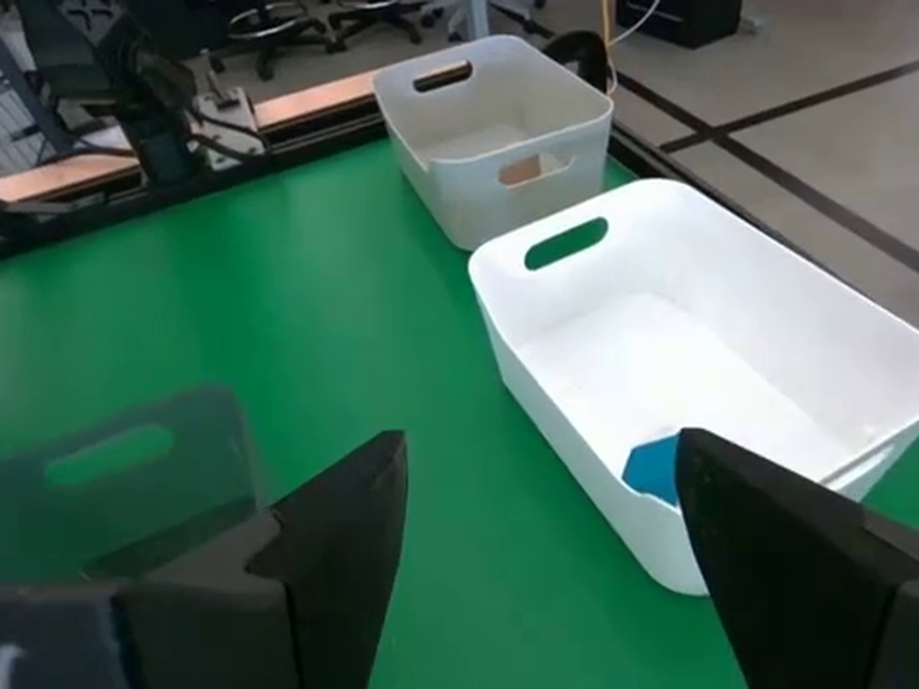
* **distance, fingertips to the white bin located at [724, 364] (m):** 0.27
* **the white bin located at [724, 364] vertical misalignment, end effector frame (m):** down by 0.08
